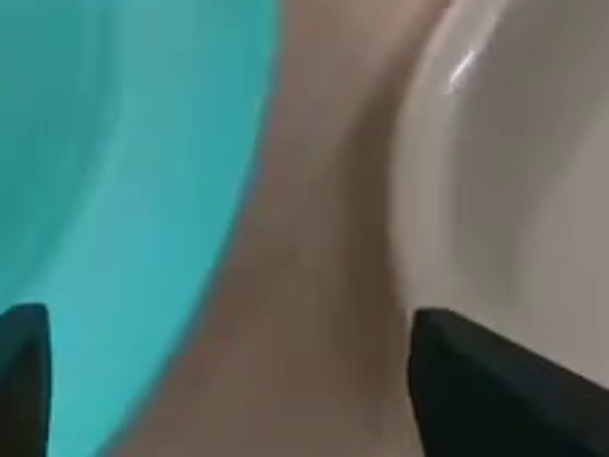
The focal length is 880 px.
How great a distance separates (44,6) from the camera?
0.169 m

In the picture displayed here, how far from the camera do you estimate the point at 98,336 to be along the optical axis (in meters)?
0.159

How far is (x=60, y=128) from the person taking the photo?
168mm

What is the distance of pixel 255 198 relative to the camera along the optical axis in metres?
0.176

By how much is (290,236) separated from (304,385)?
2.9cm

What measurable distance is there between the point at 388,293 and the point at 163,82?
6.1cm

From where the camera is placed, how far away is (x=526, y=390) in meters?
0.086

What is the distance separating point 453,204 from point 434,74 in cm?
2.6

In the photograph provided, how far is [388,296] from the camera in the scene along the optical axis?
0.177 meters

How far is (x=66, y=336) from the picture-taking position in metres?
0.161

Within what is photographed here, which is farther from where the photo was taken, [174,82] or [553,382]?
[174,82]

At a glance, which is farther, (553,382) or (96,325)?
(96,325)

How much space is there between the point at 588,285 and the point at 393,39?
0.203 feet

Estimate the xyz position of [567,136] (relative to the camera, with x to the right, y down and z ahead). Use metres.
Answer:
(0.052, -0.019, 0.185)

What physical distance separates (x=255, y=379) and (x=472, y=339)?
80 mm

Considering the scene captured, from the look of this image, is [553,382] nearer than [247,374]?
Yes

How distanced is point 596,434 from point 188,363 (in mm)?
104

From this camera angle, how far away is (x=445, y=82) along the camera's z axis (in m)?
0.182

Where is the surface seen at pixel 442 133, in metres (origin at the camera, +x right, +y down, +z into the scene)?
(0.027, -0.019, 0.181)

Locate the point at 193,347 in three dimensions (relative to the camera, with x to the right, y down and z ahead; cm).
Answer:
(-2.2, 2.3, 17.1)

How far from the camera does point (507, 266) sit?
18.0 cm
